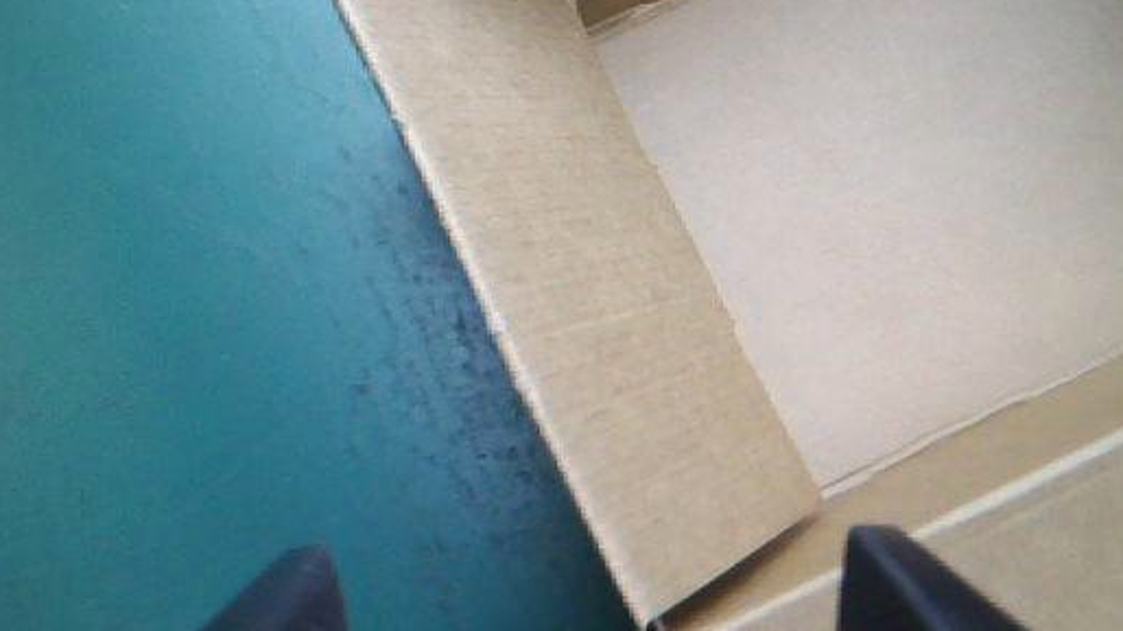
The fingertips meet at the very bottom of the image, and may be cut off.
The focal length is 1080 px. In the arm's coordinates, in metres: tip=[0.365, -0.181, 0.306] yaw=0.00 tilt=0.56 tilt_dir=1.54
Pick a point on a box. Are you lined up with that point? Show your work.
Box: pixel (857, 188)
Where the gripper would land: (577, 571)
Error right in the picture ≈ 0.100 m
Error up in the picture ≈ 0.125 m
Picture right, in the arm's axes = (cos(yaw), sin(yaw)) = (cos(0.00), sin(0.00)) = (1.000, 0.000)
Picture up, in the arm's axes = (-sin(yaw), cos(yaw)) = (0.000, 1.000)
Move = error right × picture right + error up × picture up = 0.100 × (1.000, 0.000) + 0.125 × (0.000, 1.000) = (0.100, 0.125) m
Goal = tip + move = (0.365, -0.181) + (0.100, 0.125) = (0.465, -0.056) m
Length of the move = √(0.100² + 0.125²) = 0.160 m
Lined up (within 0.02 m)? 0.160 ≥ 0.02, so no
